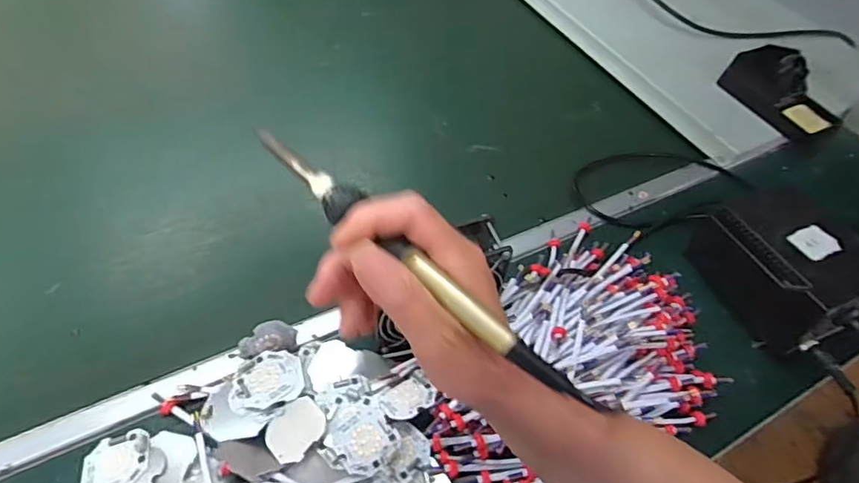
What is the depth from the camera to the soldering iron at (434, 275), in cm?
26.5
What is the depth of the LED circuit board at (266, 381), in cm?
45.7
